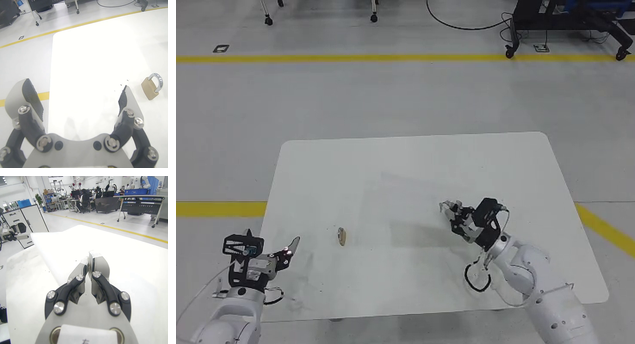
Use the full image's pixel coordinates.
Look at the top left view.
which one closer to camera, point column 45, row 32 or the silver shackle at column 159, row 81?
Should be the silver shackle at column 159, row 81.
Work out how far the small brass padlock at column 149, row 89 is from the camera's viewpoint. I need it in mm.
209mm from the camera.
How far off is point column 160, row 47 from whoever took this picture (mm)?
About 297mm.
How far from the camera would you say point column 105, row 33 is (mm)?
Its depth is about 381mm.
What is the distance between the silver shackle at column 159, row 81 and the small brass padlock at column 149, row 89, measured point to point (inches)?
About 1.3in, straight-line.
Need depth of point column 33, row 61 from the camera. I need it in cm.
I'd estimate 147.1cm.
